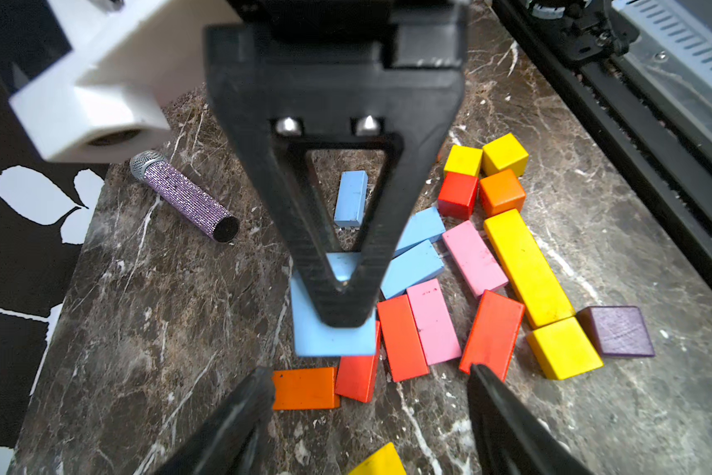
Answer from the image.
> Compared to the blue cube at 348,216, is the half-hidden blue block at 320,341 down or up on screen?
down
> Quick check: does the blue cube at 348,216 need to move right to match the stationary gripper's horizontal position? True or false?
true
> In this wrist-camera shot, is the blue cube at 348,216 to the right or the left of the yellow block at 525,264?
left
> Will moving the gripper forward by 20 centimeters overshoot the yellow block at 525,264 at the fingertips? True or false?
true
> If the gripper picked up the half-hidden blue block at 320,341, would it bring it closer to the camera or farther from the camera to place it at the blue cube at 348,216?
farther
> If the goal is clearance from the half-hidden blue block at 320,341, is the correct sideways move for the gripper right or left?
right
